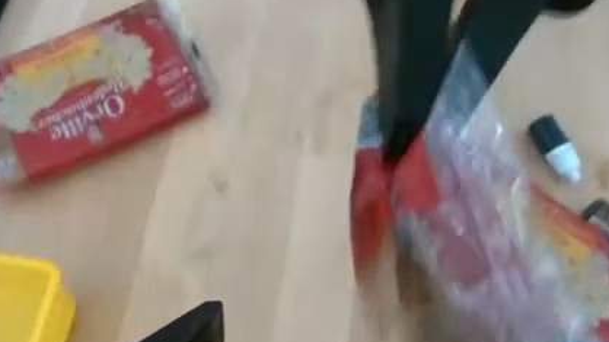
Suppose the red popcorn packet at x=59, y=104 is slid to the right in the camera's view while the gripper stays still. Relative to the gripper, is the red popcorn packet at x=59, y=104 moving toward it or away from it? toward it
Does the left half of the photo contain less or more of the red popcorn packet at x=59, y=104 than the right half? more
